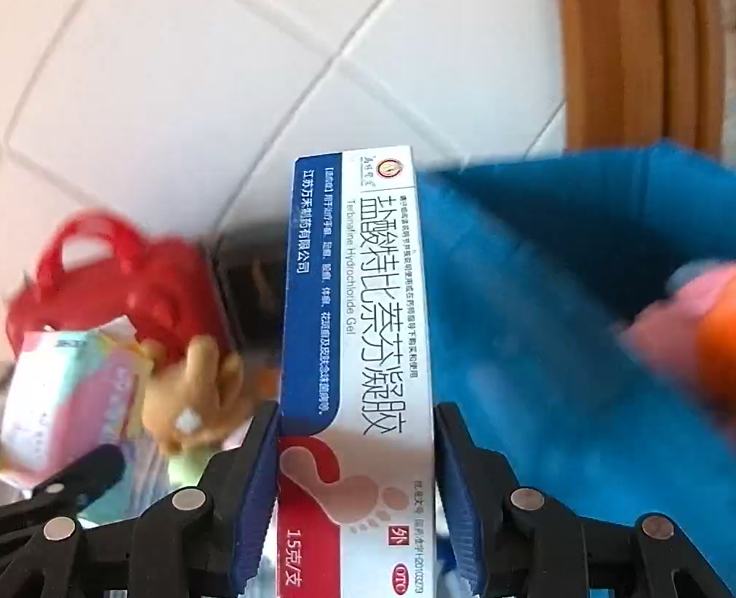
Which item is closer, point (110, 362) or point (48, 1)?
point (110, 362)

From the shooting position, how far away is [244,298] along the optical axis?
2.163 feet

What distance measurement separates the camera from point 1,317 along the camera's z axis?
66.0 centimetres

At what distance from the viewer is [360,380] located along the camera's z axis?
0.356 ft

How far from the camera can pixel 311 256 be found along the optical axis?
12.3cm

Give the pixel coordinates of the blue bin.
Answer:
[572,351]

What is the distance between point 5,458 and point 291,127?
2.143 ft

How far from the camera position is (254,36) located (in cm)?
60.7

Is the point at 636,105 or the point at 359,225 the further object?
the point at 636,105

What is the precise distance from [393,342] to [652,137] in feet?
2.99

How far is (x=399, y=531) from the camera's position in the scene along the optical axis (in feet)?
0.30

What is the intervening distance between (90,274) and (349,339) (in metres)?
0.51

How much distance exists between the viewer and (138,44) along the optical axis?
555 millimetres

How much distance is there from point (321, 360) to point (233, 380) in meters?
0.38

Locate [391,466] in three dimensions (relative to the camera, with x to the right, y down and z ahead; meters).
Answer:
(0.006, 0.039, 0.099)

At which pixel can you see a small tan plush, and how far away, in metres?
(193, 389), 0.416 metres

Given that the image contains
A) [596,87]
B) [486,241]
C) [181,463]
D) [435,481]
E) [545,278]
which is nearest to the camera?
[435,481]

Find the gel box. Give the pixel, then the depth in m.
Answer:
(357, 373), 0.109 m

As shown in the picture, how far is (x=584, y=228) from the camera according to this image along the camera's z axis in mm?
529

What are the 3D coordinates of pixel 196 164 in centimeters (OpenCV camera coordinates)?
(-28.0, -21.9, 67.4)
